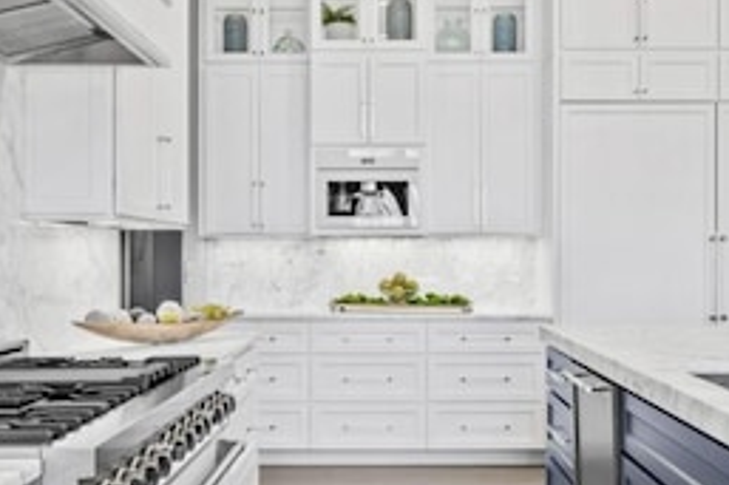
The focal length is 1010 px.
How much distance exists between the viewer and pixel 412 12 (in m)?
5.81

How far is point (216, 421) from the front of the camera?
9.04 feet

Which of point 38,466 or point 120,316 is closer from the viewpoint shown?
point 38,466

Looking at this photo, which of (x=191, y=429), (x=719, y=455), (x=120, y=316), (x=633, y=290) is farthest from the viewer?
(x=633, y=290)

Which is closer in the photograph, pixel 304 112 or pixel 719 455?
pixel 719 455

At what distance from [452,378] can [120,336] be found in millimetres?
2351

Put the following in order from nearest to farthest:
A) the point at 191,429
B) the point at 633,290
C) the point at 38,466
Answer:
the point at 38,466 < the point at 191,429 < the point at 633,290

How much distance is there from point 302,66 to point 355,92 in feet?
1.18

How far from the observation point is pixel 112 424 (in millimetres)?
1857

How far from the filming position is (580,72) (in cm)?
545

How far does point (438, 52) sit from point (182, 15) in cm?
256

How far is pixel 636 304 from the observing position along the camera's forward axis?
5.42 m

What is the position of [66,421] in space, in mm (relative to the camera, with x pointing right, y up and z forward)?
(-518, -314, 1787)

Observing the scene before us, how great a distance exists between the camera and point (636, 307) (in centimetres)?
542

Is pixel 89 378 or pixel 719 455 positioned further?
pixel 89 378

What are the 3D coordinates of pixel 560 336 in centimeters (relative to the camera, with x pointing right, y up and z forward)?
(70, -33, 355)

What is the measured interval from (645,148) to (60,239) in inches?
124

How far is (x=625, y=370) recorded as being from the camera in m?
2.58

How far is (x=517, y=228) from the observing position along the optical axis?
571 cm

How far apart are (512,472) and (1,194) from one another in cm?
327

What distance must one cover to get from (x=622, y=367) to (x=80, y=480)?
1.51m

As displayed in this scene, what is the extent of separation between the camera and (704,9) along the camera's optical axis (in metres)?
5.44

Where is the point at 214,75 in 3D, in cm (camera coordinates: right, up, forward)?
(-84, 94, 580)
